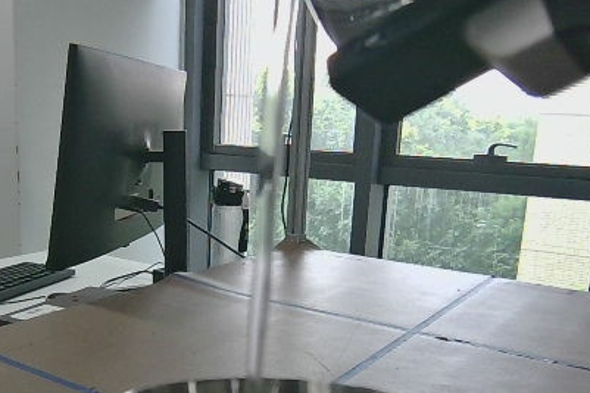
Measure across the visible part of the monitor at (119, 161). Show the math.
True span ≈ 31.2 cm
Edges: (116, 247), (124, 56)
Span in pixels = √((124 - 116)² + (247 - 56)²) = 191 px
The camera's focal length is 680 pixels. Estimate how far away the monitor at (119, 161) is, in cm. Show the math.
Distance = focal length × true span / span in pixels = 680 × 31.2 / 191 = 111.1 cm
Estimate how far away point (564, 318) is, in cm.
95.7
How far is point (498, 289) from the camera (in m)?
1.106
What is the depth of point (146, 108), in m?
1.174
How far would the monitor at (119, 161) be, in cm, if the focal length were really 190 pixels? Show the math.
Distance = focal length × true span / span in pixels = 190 × 31.2 / 191 = 31.0 cm
